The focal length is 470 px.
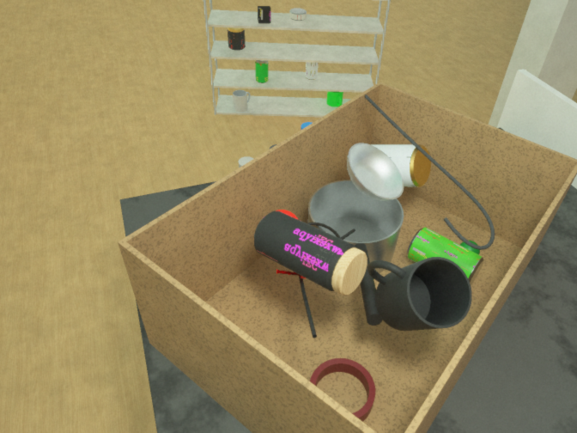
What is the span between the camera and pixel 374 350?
730 millimetres

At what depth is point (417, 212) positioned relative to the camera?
97.3cm

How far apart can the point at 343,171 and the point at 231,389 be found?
520mm

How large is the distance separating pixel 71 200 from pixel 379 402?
1767 millimetres

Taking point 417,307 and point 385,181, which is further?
point 385,181

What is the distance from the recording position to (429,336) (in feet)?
2.461

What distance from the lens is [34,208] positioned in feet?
6.629

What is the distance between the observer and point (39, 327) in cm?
159.4

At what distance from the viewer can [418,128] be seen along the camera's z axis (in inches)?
36.28

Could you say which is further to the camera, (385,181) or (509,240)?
(509,240)

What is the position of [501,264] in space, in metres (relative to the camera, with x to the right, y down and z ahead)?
(0.403, 0.090, 0.868)

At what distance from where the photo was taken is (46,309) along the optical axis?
164.7cm

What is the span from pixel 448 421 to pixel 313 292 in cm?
29.0

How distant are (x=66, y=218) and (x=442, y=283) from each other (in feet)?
5.761

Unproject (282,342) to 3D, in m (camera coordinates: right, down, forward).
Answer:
(-0.008, 0.196, 0.741)

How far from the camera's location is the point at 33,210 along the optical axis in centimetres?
201.3

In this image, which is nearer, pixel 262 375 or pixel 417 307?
pixel 262 375
